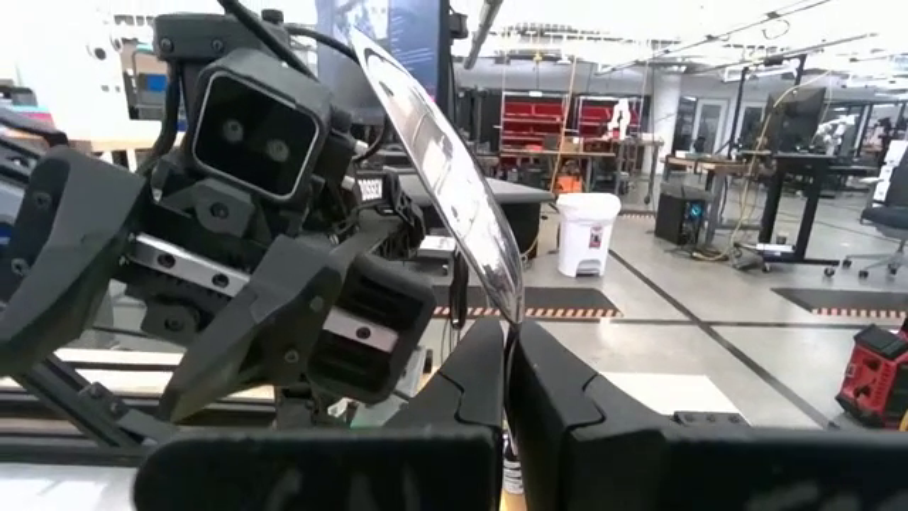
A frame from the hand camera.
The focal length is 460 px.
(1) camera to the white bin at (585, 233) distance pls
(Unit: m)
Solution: Roughly 3.425 metres.
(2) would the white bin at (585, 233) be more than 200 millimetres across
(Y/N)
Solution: Y.
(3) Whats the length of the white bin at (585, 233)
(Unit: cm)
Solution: Roughly 61.9 centimetres.
